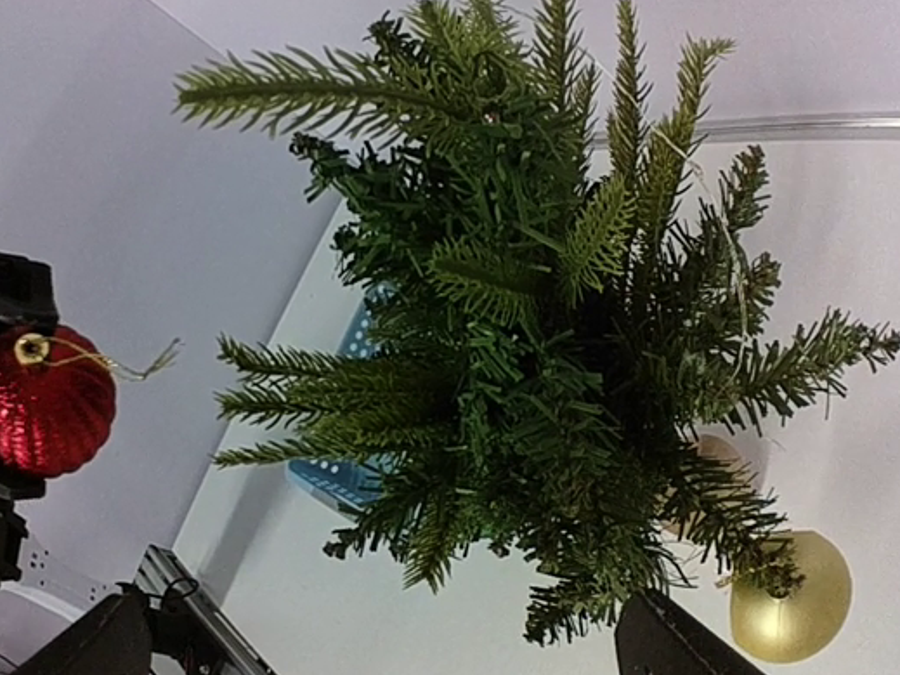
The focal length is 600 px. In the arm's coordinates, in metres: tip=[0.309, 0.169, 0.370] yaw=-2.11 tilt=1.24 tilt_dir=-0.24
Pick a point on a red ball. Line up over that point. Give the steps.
Red ball: pixel (42, 410)
Going straight down, the gripper lands at: (749, 652)
Gap right in the image ≈ -0.113 m
Gap up in the image ≈ 0.071 m
Image right, in the arm's axes = (cos(yaw), sin(yaw)) = (cos(-2.11), sin(-2.11)) = (-0.513, -0.858)
Image up, in the arm's axes = (-sin(yaw), cos(yaw)) = (0.858, -0.513)
Move = gap right · image right + gap up · image up = -0.113 · (-0.513, -0.858) + 0.071 · (0.858, -0.513) = (0.119, 0.061) m
New position = tip + move = (0.309, 0.169) + (0.119, 0.061) = (0.428, 0.230) m
Distance to move = √(0.119² + 0.061²) = 0.134 m
Lined up already (within 0.02 m)? 0.134 ≥ 0.02, so no
